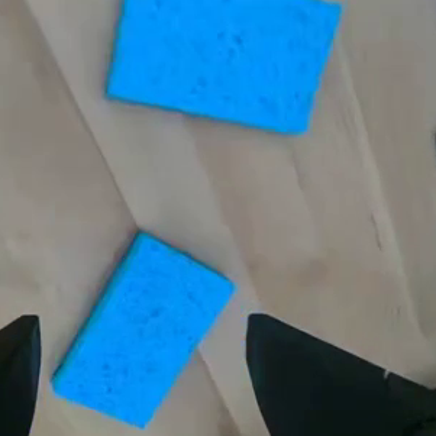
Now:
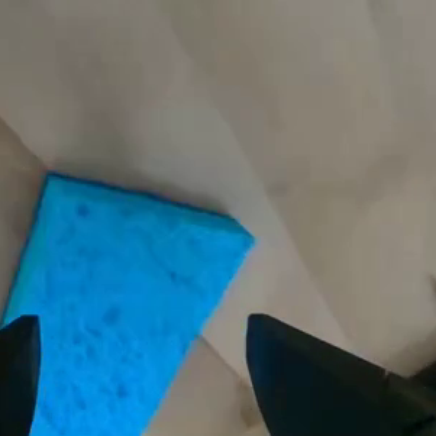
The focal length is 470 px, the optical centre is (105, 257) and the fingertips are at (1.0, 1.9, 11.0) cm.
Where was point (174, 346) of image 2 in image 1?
[185, 345]
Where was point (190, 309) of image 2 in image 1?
[197, 322]
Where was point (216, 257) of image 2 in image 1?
[215, 291]
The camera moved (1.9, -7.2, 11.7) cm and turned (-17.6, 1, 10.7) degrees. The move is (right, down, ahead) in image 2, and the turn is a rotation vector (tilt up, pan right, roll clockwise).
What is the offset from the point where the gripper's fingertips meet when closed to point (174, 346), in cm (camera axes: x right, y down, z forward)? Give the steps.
Same point in image 1: (185, 345)
Lens distortion: small
Corrected for the turn = (185, 345) rotated by (17.6, -1, -10.7) degrees = (178, 185)
Disparity in y = 185 − 346 = -161 px
Pixels from centre = 185 − 257 = -72 px
Depth = (focal length × move down − pixels from centre × move ahead) / disparity = (470 × (-7.2) − (-72) × 11.7) / (-161) = (-3384 − (-842.4)) / (-161) = -2541.6 / (-161) = 15.8 cm
Right of the camera = (x − centre x) × depth / focal length = (174 − 105) × 15.8 / 470 = 2.3 cm
Down from the camera = (y − centre y) × depth / focal length = (346 − 257) × 15.8 / 470 = 3.0 cm
From the fingertips = (right, down, depth) − fingertips = (2.3, 3.0, 15.8) − (1.0, 1.9, 11.0) = (1.3, 1.1, 4.8) cm
Would closing now pinch that exact spot? no
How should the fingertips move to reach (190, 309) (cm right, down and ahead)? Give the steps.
Same point in image 1: (197, 322)
Lens distortion: small
Corrected for the turn = (197, 322) rotated by (17.6, -1, -10.7) degrees = (186, 160)
Disparity in y = 160 − 309 = -149 px
Pixels from centre = 160 − 257 = -97 px
Depth = (focal length × move down − pixels from centre × move ahead) / disparity = (470 × (-7.2) − (-97) × 11.7) / (-149) = (-3384 − (-1134.9)) / (-149) = -2249.1 / (-149) = 15.1 cm
Right of the camera = (x − centre x) × depth / focal length = (190 − 105) × 15.1 / 470 = 2.7 cm
Down from the camera = (y − centre y) × depth / focal length = (309 − 257) × 15.1 / 470 = 1.7 cm
From the fingertips = (right, down, depth) − fingertips = (2.7, 1.7, 15.1) − (1.0, 1.9, 11.0) = (1.7, -0.2, 4.1) cm
Would closing now pinch that exact spot? no
